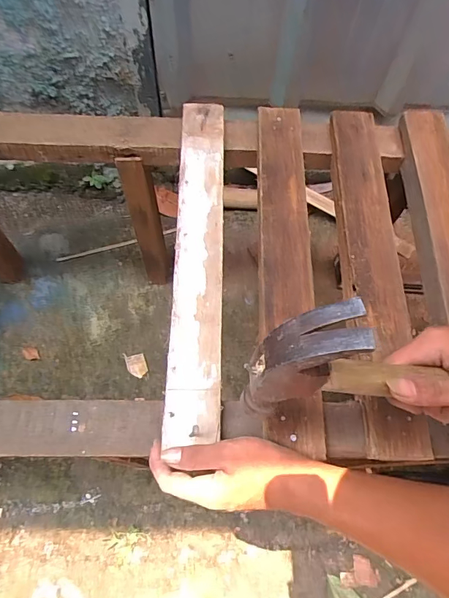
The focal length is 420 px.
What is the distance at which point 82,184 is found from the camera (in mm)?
1024

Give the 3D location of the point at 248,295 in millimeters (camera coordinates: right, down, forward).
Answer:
(54, -9, 944)

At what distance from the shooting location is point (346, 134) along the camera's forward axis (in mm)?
565

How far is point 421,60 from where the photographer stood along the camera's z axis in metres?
0.884

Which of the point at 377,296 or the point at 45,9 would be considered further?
the point at 45,9

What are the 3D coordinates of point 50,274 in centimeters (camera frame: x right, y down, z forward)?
(-39.4, -5.7, 95.2)

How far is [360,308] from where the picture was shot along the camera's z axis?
0.258m

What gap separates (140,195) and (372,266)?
0.381m

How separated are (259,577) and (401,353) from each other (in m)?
0.605

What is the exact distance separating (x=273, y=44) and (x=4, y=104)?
1.977 ft

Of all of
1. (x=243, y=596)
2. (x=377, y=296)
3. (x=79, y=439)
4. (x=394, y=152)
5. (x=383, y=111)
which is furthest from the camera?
(x=383, y=111)

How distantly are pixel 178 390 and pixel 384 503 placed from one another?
0.692ft

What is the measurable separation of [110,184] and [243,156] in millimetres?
542

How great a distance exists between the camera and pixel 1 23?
77.3cm

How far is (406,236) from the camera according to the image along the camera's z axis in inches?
39.71

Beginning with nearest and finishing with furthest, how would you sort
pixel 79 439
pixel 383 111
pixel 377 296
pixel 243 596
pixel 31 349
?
pixel 79 439
pixel 377 296
pixel 243 596
pixel 31 349
pixel 383 111

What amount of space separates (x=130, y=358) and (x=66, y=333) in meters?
0.155

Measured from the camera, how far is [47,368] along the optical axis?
86.7 cm

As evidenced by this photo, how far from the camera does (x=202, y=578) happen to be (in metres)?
0.723

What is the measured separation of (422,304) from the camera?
941mm

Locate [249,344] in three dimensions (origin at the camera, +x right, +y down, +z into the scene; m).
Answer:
(0.054, 0.098, 0.898)

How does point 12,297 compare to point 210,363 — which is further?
point 12,297

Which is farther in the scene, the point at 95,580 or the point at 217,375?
the point at 95,580
